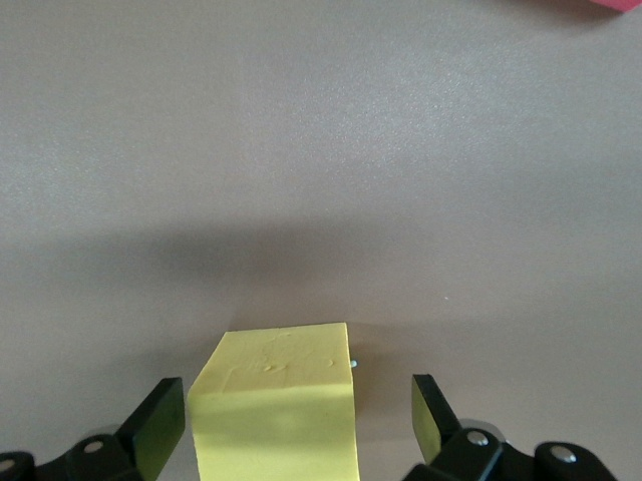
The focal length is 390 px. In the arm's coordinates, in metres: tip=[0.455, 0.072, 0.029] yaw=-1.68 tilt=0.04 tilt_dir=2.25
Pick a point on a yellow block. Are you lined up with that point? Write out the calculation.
Yellow block: pixel (271, 400)
Spot straight below the gripper: (297, 383)
Error right in the picture ≈ -0.008 m
Error up in the picture ≈ 0.006 m, ignoring height (the point only appears below the landing spot because of the viewpoint)
Picture right, in the arm's axes = (cos(yaw), sin(yaw)) = (cos(-1.68), sin(-1.68)) = (-0.109, -0.994)
Picture up, in the arm's axes = (-sin(yaw), cos(yaw)) = (0.994, -0.109)
Move = error right × picture right + error up × picture up = -0.008 × (-0.109, -0.994) + 0.006 × (0.994, -0.109) = (0.007, 0.007) m
Target = tip + move = (0.455, 0.072) + (0.007, 0.007) = (0.462, 0.079) m
Length of the move = √(0.007² + 0.007²) = 0.010 m
Lined up (within 0.02 m)? 0.010 < 0.02, so yes
